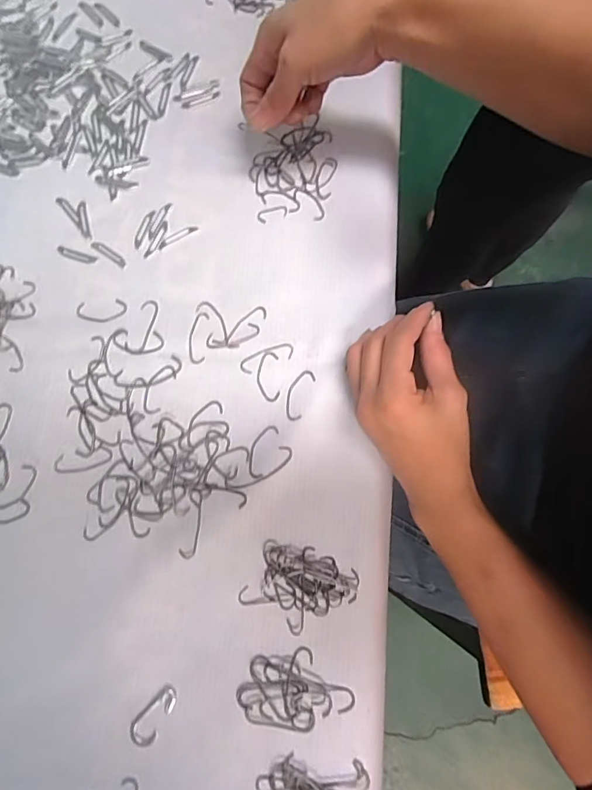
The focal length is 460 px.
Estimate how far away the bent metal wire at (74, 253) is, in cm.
35.8
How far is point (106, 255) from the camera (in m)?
0.356
